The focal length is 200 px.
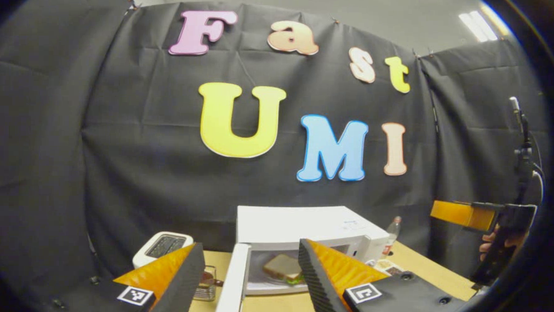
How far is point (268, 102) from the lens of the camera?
78.4cm

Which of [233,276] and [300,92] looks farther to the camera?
[300,92]

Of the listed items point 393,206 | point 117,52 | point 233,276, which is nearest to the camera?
point 233,276

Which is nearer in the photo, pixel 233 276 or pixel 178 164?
pixel 233 276

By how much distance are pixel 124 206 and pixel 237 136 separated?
566mm

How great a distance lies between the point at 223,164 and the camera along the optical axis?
2.401ft

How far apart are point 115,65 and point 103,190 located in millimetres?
602

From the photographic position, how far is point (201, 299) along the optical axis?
1.333 ft

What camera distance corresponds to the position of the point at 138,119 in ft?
2.018

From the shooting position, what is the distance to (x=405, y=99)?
3.340 ft

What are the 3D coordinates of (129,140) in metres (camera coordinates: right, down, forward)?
(-0.551, -0.068, 0.602)

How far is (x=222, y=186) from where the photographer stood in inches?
28.70

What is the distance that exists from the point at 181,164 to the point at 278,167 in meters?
0.383

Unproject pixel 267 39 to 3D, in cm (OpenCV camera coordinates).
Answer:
(-2.6, -61.2, 77.9)

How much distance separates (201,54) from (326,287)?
2.987ft

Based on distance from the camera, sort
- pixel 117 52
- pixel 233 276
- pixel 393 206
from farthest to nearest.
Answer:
pixel 393 206 → pixel 117 52 → pixel 233 276

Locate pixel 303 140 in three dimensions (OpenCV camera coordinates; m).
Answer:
(0.115, -0.074, 0.838)

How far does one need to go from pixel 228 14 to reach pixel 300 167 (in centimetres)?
91.2

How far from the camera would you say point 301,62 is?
814 mm

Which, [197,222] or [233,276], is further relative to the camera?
[197,222]

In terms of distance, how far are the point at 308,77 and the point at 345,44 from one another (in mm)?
367

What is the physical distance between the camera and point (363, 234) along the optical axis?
0.488 meters

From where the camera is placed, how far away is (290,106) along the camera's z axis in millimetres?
817
